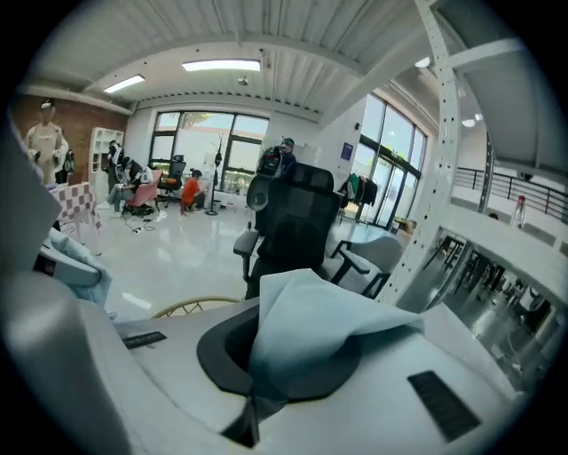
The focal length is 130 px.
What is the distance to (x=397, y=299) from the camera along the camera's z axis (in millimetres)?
232

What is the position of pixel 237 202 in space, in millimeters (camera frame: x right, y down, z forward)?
(-1104, -603, 3085)

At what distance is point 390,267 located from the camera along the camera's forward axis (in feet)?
2.299

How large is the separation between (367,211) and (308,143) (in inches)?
111.00

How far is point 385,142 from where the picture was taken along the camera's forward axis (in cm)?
319.3

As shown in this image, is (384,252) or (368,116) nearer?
(384,252)

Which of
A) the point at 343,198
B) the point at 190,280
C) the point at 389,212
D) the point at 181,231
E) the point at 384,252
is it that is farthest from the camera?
the point at 389,212

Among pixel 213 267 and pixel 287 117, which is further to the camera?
pixel 287 117

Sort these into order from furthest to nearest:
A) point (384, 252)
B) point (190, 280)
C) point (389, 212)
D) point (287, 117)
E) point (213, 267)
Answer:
point (389, 212), point (287, 117), point (213, 267), point (190, 280), point (384, 252)

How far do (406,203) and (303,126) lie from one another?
14.976 ft

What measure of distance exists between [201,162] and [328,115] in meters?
3.211

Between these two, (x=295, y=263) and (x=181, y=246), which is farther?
(x=181, y=246)

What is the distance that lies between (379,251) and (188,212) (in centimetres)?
312.5

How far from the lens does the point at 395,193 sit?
3.824 meters

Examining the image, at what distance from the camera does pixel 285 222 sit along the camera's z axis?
0.883 m

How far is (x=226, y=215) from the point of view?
2.762 m

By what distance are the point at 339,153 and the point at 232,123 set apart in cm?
281.9

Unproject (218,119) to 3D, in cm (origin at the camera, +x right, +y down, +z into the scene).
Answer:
(-166.2, -276.5, 269.9)

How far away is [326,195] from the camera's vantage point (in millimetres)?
893

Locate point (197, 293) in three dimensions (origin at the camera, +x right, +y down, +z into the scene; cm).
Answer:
(-72.0, 55.4, 94.5)

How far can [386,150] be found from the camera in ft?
10.769

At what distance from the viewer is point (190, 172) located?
9.423 feet

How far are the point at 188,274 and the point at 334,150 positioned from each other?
3.722 metres
